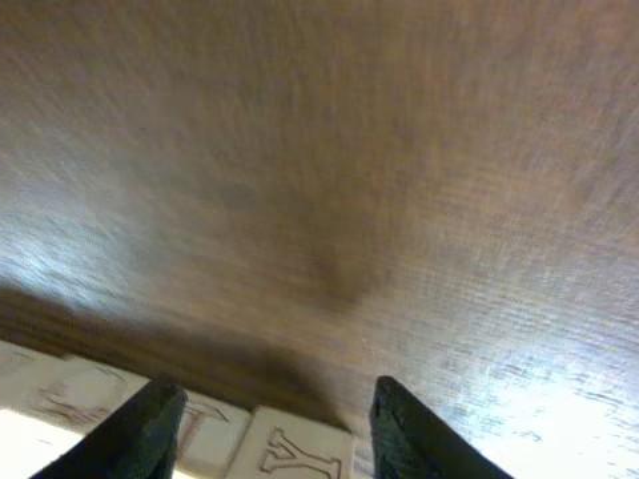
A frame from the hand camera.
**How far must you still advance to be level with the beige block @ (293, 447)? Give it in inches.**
0.4 in or so.

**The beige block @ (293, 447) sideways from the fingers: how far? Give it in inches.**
My estimate is 0.2 in to the right.

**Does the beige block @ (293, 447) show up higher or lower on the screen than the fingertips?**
In the photo, the beige block @ (293, 447) appears lower than the fingertips.

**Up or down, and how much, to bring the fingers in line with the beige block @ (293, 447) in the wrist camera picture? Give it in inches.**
A correction of 1.2 in down.

